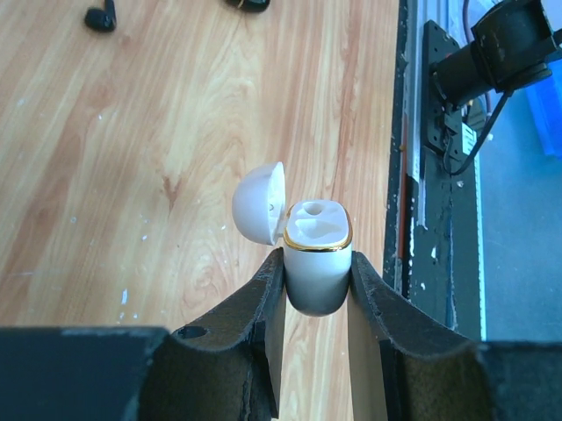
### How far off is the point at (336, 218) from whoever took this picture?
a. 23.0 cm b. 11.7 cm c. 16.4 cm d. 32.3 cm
b

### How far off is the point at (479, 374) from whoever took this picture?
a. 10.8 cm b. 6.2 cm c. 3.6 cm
c

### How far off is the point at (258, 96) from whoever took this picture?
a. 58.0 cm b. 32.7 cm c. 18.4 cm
b

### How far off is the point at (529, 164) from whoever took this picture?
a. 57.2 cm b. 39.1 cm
a

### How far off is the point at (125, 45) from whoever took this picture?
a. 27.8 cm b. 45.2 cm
a

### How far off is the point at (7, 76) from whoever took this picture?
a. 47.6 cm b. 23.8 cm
b

